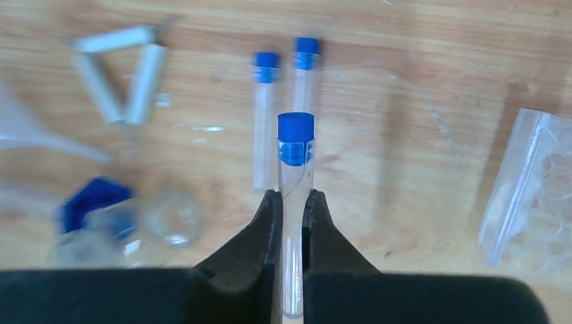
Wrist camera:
If I'm looking through this camera, how far away is point (394, 59), in centimetres? Answer: Depth: 21.0 centimeters.
Give me the range from the camera to point (430, 140). (in centimetres) Answer: Its depth is about 21.2 centimeters.
hey which is further back, point (265, 93) or point (530, 62) Answer: It's point (265, 93).
Point (21, 80) farther than point (568, 271) by, in centimetres? Answer: Point (21, 80) sits 10.7 centimeters further back.
What is the distance between point (430, 140) and point (568, 271), measured point to point, in centimetres? Answer: Straight line: 9.9 centimeters.
